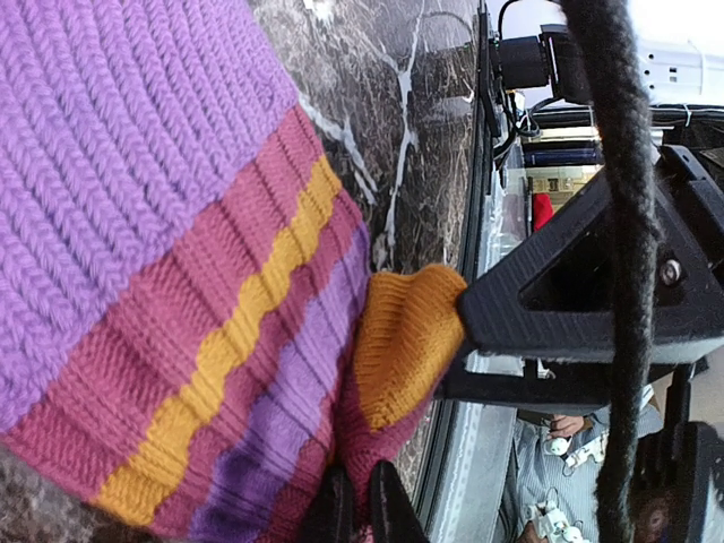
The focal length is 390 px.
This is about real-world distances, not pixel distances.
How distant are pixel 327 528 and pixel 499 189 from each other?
0.386 m

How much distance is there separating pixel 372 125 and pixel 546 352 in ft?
0.315

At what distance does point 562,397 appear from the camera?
0.389 ft

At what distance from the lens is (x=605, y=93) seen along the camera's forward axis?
38mm

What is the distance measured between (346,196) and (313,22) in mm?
57

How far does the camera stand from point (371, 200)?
5.19 inches

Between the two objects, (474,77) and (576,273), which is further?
(474,77)

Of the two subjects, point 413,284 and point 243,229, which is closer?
point 243,229

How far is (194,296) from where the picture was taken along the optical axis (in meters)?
0.053

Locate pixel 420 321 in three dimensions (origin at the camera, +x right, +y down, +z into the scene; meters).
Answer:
(0.017, 0.012, 0.097)

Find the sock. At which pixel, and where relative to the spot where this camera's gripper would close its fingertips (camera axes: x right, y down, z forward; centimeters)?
(170, 249), offset (-2.7, -5.5, -4.1)

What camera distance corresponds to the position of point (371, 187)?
132 mm

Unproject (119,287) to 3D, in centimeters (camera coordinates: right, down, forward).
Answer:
(-2.9, 0.2, 4.2)

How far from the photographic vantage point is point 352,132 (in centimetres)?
12.0

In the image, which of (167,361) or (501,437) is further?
(501,437)

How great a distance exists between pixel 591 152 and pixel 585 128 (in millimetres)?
56

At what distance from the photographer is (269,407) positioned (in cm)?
6.9

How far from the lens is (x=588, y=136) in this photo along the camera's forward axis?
680mm
